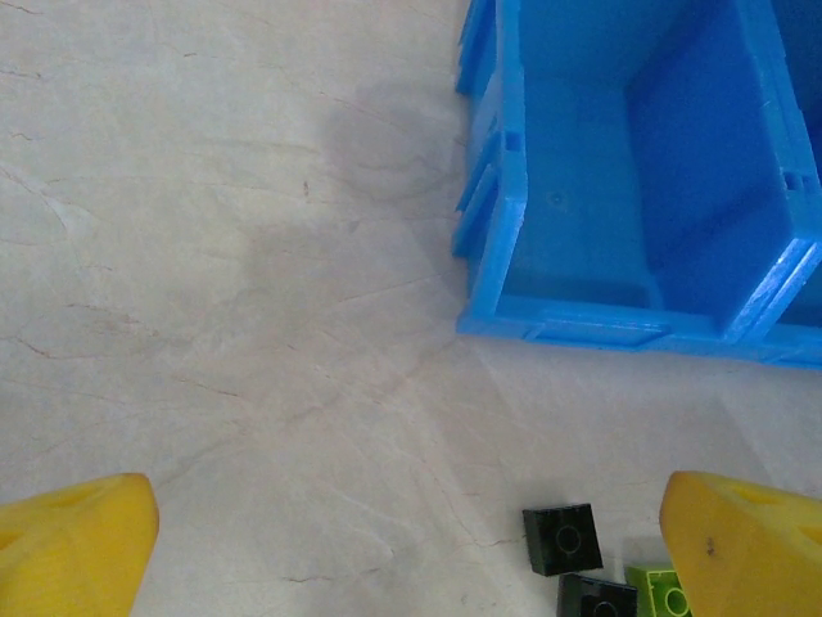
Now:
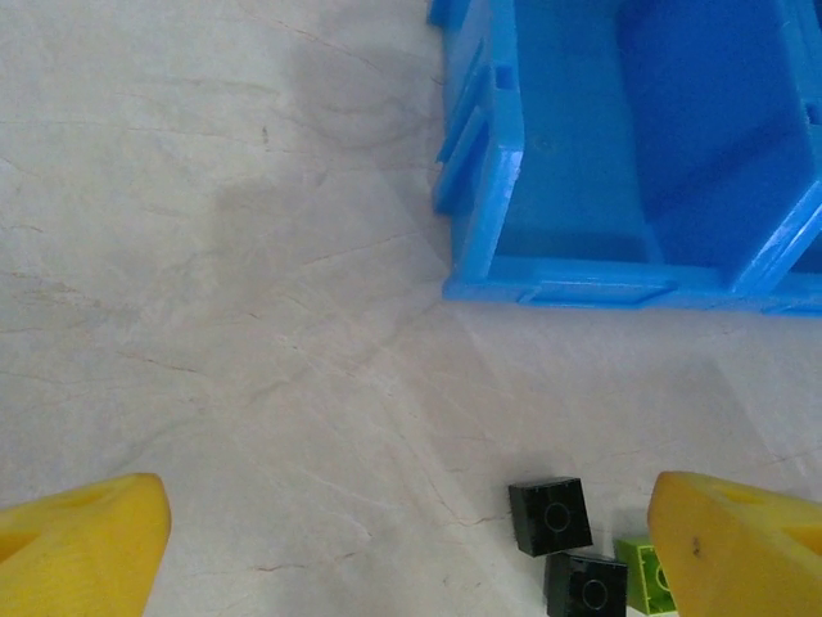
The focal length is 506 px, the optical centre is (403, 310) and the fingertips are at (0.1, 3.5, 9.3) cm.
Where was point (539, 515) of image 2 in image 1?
[551, 536]
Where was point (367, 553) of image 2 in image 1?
[390, 569]
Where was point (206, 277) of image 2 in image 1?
[250, 311]
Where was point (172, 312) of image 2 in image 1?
[221, 343]
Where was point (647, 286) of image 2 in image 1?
[644, 328]
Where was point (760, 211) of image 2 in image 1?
[748, 265]
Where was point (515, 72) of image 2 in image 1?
[523, 137]
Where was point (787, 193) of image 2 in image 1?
[771, 249]
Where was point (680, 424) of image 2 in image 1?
[687, 458]
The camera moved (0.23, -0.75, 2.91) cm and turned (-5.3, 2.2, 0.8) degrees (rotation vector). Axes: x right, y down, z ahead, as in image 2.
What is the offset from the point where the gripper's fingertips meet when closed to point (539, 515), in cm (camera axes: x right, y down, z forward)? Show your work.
In image 1: (551, 536)
Lens distortion: small
With the camera's turn undone = (551, 536) rotated by (5.3, -2.2, -0.8) degrees = (528, 478)
Disparity in y = 478 − 515 = -37 px
Pixels from centre = 478 − 310 = 168 px
Depth = (focal length × move down − pixels from centre × move ahead) / disparity = (506 × (-0.75) − 168 × 2.91) / (-37) = (-379.5 − 488.88) / (-37) = -868.38 / (-37) = 23.5 cm
Right of the camera = (x − centre x) × depth / focal length = (539 − 403) × 23.5 / 506 = 6.3 cm
Down from the camera = (y − centre y) × depth / focal length = (515 − 310) × 23.5 / 506 = 9.5 cm
Offset = (right, down, depth) − fingertips = (6.3, 9.5, 23.5) − (0.1, 3.5, 9.3) = (6.2, 6.0, 14.2) cm
Between the fingers? no
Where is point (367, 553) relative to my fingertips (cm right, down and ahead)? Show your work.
In image 1: (390, 569)
Lens distortion: small
With the camera's turn undone = (390, 569) rotated by (5.3, -2.2, -0.8) degrees = (375, 513)
Disparity in y = 513 − 553 = -40 px
Pixels from centre = 513 − 310 = 203 px
Depth = (focal length × move down − pixels from centre × move ahead) / disparity = (506 × (-0.75) − 203 × 2.91) / (-40) = (-379.5 − 590.73) / (-40) = -970.23 / (-40) = 24.3 cm
Right of the camera = (x − centre x) × depth / focal length = (367 − 403) × 24.3 / 506 = -1.7 cm
Down from the camera = (y − centre y) × depth / focal length = (553 − 310) × 24.3 / 506 = 11.7 cm
Offset = (right, down, depth) − fingertips = (-1.7, 11.7, 24.3) − (0.1, 3.5, 9.3) = (-1.8, 8.2, 15.0) cm
Between the fingers? no
